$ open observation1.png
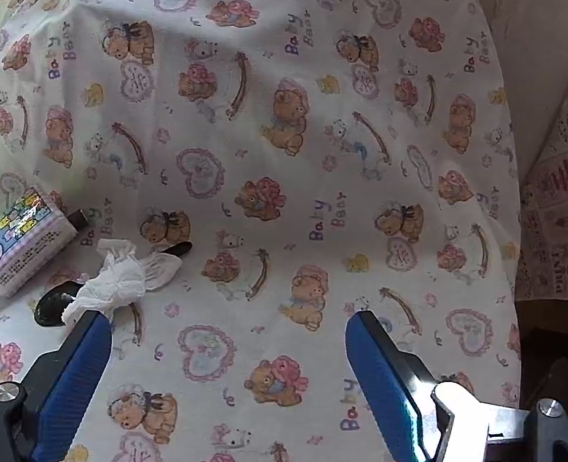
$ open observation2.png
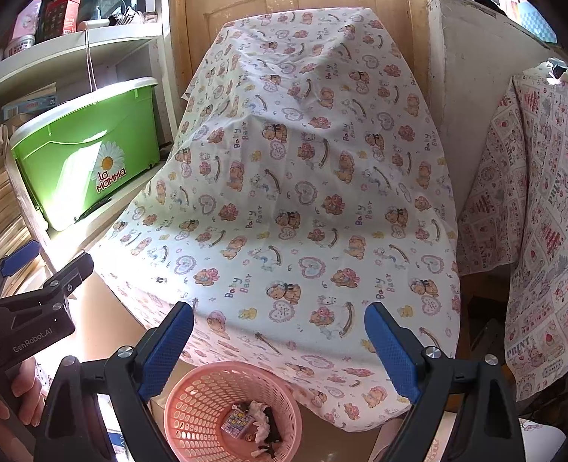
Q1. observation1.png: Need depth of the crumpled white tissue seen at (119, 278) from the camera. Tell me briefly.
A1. Approximately 20.8 centimetres.

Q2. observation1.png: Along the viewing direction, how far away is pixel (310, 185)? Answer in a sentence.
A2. Pixel (310, 185) sits about 24.5 centimetres away.

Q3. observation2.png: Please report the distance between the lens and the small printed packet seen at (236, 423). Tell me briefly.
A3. 40.1 centimetres or so.

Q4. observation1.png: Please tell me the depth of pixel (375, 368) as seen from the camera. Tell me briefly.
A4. Around 9.4 centimetres.

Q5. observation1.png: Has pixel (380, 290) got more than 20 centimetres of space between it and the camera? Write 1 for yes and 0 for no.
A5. 1

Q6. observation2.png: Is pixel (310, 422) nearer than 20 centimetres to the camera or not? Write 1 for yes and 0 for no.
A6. 0

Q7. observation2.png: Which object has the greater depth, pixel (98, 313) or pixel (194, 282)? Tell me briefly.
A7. Pixel (98, 313), I'd say.

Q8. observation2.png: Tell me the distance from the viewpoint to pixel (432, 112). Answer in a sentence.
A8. The camera is 36.9 centimetres from pixel (432, 112).

